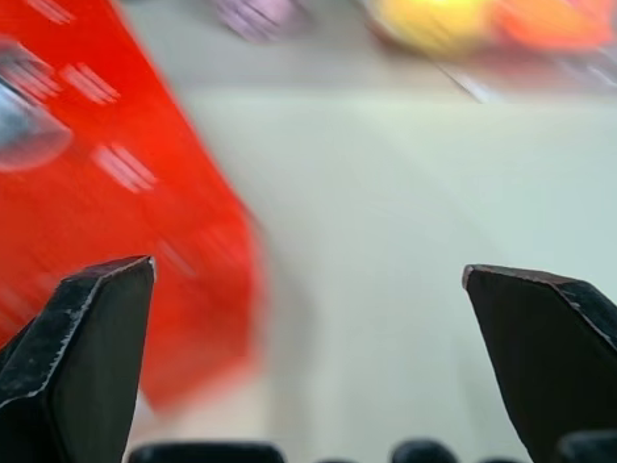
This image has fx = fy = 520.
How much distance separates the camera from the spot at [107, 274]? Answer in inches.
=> 3.1 inches
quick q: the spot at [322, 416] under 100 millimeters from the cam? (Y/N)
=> N
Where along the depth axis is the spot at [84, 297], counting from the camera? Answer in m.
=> 0.071 meters
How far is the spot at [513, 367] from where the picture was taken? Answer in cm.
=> 9.0 centimeters
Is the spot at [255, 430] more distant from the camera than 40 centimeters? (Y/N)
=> N
